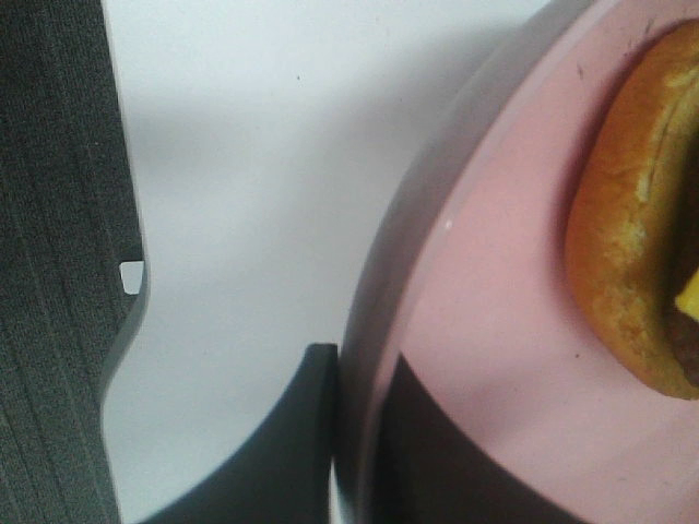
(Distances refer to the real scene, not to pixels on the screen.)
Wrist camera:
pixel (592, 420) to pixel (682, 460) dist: 1.6 inches
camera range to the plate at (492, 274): 4.6 inches
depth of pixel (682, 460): 6.3 inches
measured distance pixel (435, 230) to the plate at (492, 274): 1.7 inches
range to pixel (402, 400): 3.6 inches
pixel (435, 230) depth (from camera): 3.1 inches
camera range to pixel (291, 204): 8.1 inches
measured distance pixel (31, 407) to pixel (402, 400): 42.1 inches
